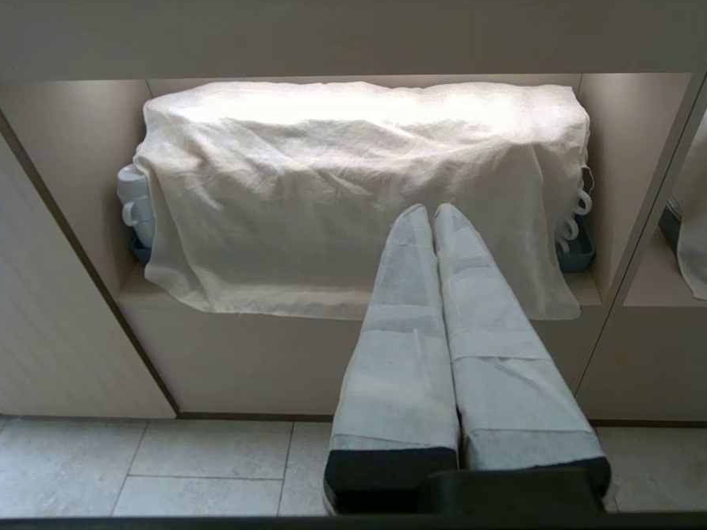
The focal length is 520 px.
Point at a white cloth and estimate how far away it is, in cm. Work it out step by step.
Pixel: (286, 166)
Opposite edges: (152, 199), (574, 202)
Apparent size = √((574 - 152)² + (202 - 199)²) = 422 px
True size ≈ 67.3 cm
Distance from the camera = focal length × true size / apparent size = 520 × 67.3 / 422 = 82.9 cm
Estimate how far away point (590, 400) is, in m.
1.030
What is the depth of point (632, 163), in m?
0.719
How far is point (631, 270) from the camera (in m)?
0.775
